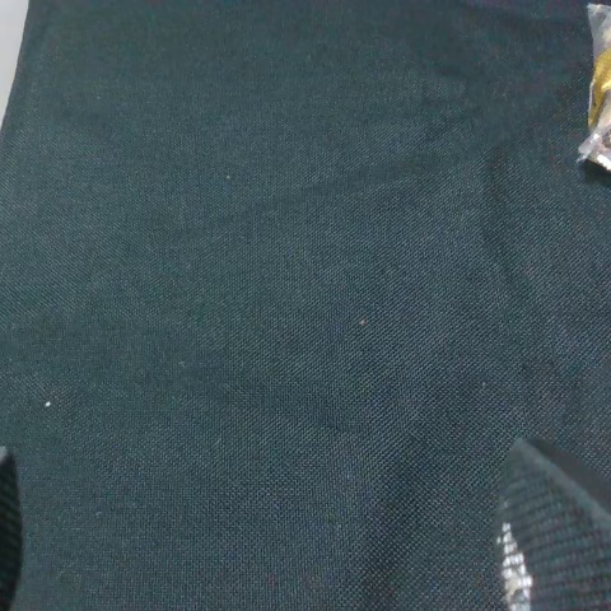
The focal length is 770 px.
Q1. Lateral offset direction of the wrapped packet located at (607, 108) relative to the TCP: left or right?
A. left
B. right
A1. B

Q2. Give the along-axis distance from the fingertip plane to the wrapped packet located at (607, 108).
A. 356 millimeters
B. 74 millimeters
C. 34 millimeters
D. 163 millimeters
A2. A

